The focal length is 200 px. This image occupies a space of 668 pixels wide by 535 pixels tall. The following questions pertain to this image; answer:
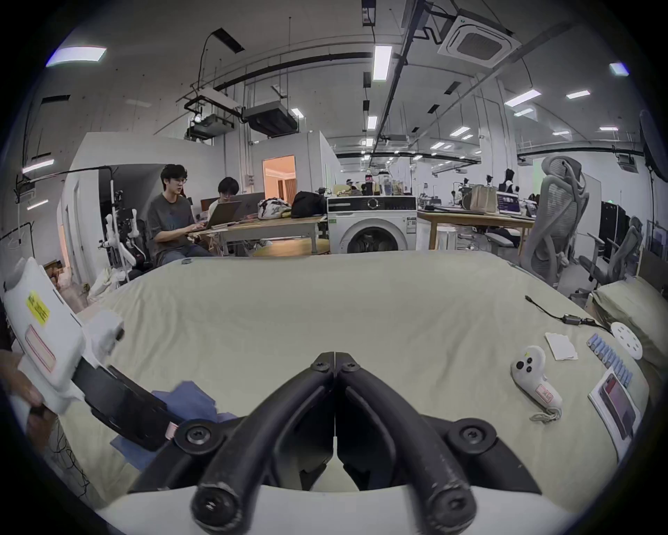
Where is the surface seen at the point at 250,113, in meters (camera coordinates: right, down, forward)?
(-2.165, -4.000, 3.796)

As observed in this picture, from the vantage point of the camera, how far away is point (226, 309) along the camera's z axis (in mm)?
495

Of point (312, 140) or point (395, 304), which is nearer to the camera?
point (395, 304)

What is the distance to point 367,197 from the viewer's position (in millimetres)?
1189

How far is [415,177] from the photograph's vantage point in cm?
672.0

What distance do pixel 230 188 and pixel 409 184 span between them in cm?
709.7

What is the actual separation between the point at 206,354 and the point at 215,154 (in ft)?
21.692

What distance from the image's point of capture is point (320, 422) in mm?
74

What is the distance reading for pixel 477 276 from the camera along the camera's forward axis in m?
0.590

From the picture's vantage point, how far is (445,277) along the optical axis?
61.2cm

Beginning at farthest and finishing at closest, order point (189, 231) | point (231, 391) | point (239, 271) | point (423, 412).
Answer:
point (189, 231) > point (239, 271) > point (231, 391) > point (423, 412)

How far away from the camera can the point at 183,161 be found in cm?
366.6

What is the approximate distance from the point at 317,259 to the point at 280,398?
2.845 feet

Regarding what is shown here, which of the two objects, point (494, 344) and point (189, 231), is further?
point (189, 231)

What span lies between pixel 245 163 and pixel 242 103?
1.966 meters

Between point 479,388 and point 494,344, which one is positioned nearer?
point 479,388

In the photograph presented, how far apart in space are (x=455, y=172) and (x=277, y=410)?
27.874ft

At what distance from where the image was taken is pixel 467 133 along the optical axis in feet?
16.105

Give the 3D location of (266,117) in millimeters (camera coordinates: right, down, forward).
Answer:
(-1747, -3885, 3958)

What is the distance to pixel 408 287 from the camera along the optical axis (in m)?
0.567

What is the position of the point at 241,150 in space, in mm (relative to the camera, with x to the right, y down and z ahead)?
(-2837, -3604, 4967)

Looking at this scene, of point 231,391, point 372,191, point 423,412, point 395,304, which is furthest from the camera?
point 372,191

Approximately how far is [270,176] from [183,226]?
5.388 metres
